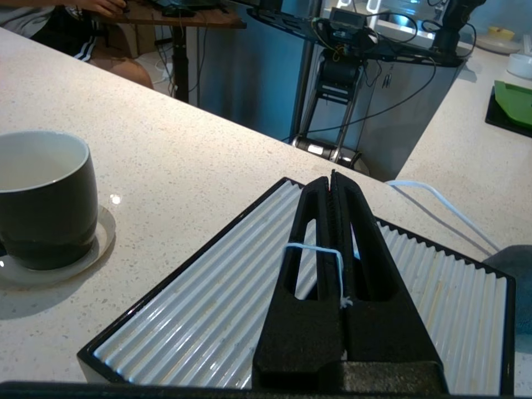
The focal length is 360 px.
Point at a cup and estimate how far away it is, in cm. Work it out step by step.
Pixel: (20, 175)
Opposite edges: (21, 132), (21, 264)
Apparent size = 264 - 132 = 132 px
Physical size ≈ 11.0 cm
Depth = focal length · physical size / apparent size = 360 · 11.0 / 132 = 30.0 cm
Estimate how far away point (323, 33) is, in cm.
115.6
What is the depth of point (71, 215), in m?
0.277
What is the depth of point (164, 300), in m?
0.130
